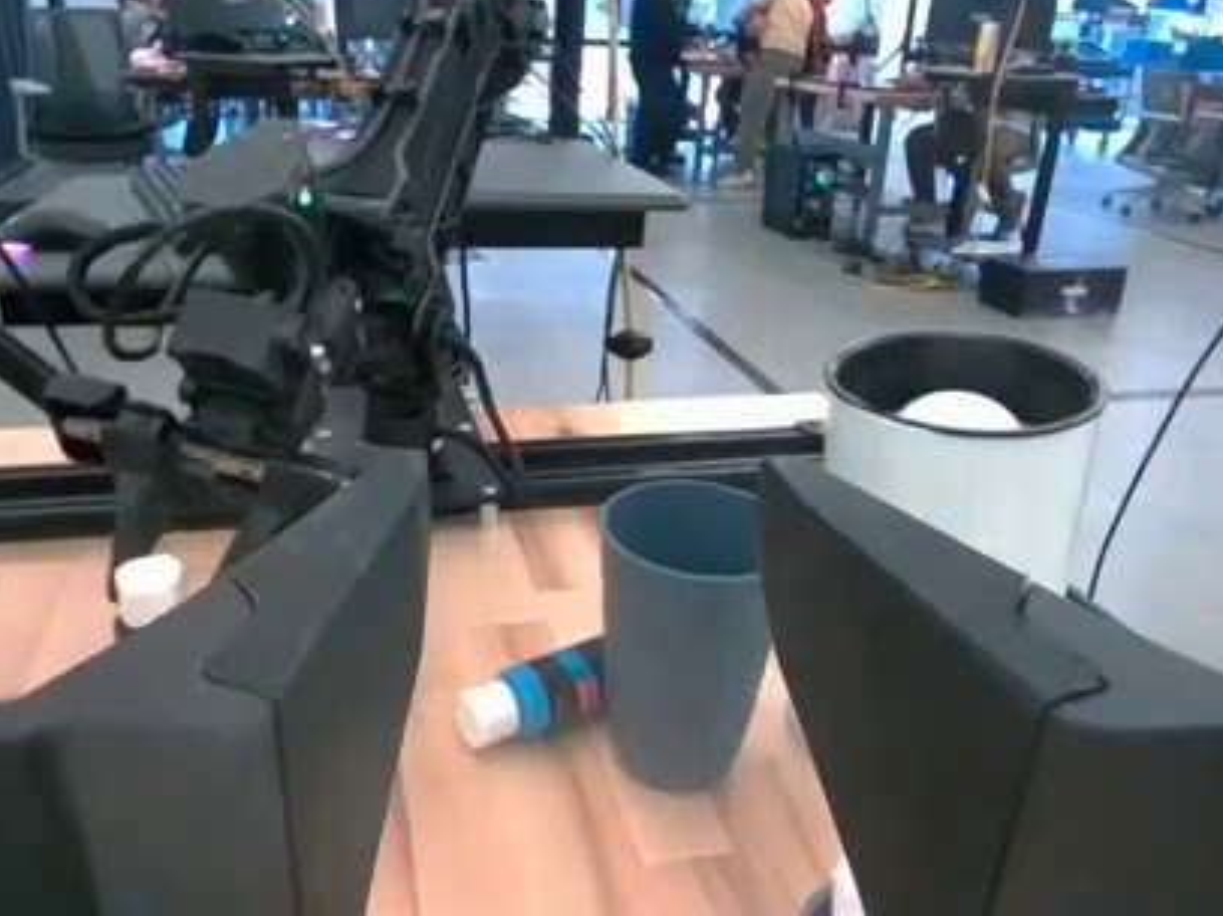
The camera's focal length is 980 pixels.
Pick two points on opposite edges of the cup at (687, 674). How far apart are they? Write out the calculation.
Physical size ≈ 13.7 cm
Endpoints: (683, 482), (691, 790)
Apparent size = sqrt((691 - 683)^2 + (790 - 482)^2) = 308 px
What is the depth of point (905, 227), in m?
4.538
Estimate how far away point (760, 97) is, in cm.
477.2
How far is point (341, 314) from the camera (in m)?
0.500
